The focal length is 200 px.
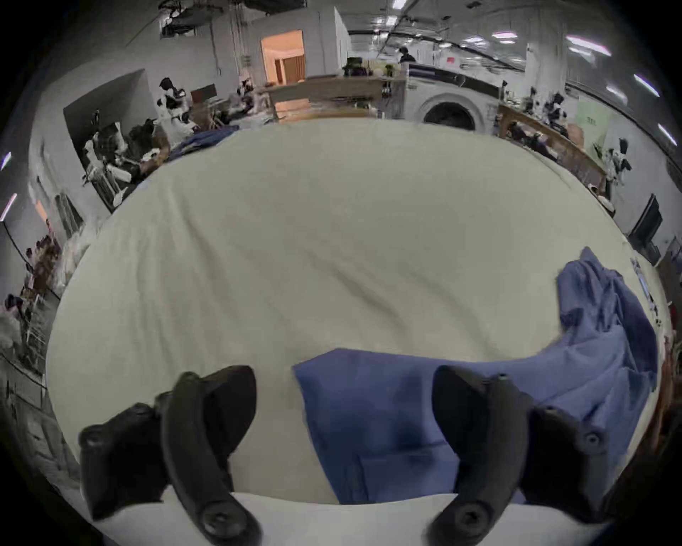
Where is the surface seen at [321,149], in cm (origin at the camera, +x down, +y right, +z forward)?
(-26.3, -4.1, 37.5)

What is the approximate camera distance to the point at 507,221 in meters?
0.225

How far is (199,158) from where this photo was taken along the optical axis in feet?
1.458

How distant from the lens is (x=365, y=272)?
181 mm

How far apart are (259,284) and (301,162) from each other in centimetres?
26.7

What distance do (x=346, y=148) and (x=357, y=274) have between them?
1.062 feet

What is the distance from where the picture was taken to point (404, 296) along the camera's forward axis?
6.50 inches

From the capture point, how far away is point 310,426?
0.357ft

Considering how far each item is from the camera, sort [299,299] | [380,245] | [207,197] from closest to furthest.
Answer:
[299,299]
[380,245]
[207,197]

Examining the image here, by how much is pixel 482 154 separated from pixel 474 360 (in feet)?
1.765

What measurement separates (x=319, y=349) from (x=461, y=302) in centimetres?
12.8

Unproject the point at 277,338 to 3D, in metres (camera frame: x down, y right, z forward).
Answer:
(0.050, -0.050, 0.147)

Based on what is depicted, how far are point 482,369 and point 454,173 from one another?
33.2 cm

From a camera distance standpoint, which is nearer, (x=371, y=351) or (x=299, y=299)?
(x=371, y=351)

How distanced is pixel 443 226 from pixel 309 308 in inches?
6.98

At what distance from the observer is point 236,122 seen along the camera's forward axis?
241.1 cm

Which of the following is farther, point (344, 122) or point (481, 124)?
point (481, 124)

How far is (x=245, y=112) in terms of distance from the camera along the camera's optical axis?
7.754 feet

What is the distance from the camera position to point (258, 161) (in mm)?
357

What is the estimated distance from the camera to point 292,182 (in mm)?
287

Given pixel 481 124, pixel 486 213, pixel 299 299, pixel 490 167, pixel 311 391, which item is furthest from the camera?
pixel 481 124

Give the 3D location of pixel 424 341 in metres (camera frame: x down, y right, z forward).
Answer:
(0.052, 0.064, 0.142)

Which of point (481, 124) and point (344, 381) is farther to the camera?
point (481, 124)
